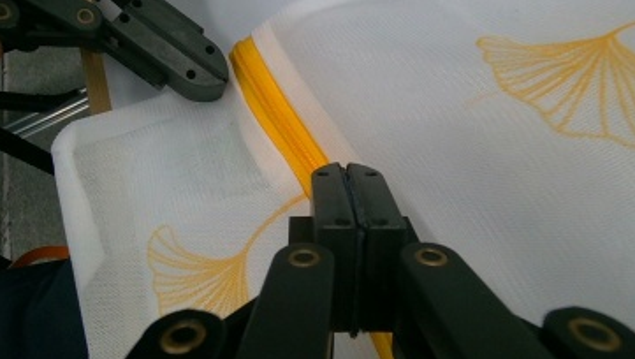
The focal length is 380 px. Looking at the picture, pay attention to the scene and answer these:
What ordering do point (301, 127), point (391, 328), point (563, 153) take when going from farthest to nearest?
point (301, 127)
point (563, 153)
point (391, 328)

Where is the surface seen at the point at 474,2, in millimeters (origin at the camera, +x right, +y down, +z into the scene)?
(58, -65, 139)

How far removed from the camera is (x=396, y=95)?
131 mm

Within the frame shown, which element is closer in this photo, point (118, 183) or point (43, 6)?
point (43, 6)

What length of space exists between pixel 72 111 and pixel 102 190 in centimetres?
120.5

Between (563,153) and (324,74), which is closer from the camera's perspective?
(563,153)

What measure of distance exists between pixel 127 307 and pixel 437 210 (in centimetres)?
10.1

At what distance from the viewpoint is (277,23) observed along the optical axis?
151 millimetres

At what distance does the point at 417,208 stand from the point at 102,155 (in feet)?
0.39

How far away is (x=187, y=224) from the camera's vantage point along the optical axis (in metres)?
0.13

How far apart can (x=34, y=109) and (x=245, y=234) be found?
1.35 meters

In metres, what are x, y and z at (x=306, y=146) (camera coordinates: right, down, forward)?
(-0.004, -0.011, 0.130)

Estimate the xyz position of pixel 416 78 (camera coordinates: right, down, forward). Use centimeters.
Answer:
(3.4, -3.5, 13.2)

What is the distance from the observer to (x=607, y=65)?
0.395ft

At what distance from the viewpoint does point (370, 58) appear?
137 millimetres

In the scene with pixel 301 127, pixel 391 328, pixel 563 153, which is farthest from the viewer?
pixel 301 127

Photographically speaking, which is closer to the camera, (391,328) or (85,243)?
(391,328)

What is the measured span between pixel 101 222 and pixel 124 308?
3.3 centimetres

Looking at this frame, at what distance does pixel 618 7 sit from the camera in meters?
0.12

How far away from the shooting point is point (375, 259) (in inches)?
2.86

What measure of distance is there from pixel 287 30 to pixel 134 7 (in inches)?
2.17

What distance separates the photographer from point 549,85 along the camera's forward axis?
123 millimetres

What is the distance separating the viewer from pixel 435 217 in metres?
0.12
